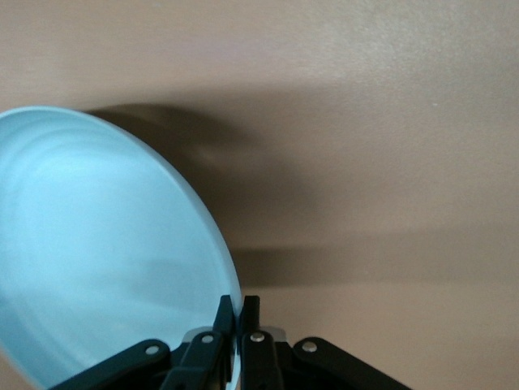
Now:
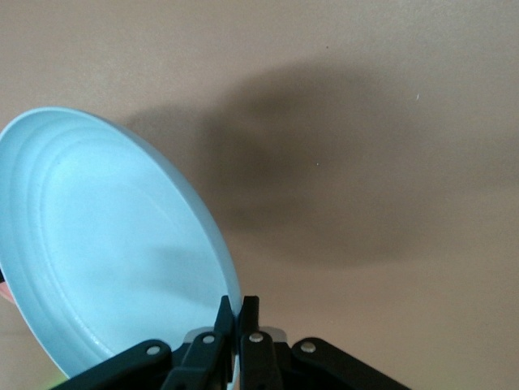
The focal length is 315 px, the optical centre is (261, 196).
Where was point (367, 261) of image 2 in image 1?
out of view
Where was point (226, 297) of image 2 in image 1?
on the gripper
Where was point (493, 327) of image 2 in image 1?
out of view
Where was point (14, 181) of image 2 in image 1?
out of view
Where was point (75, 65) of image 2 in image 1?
out of view
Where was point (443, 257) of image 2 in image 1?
out of view
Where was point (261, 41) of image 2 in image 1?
out of view
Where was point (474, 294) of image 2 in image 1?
out of view
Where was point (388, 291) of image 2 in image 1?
out of view
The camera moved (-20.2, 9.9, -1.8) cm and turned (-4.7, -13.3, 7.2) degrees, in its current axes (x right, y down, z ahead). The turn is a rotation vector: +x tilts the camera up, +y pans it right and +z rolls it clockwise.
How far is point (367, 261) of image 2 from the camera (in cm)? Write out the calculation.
In image 1: out of view, so can't triangulate
Estimated depth ≈ 31.6 cm
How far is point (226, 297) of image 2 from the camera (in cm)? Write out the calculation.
In image 1: it moves with the camera, so can't triangulate
Estimated depth ≈ 15.6 cm
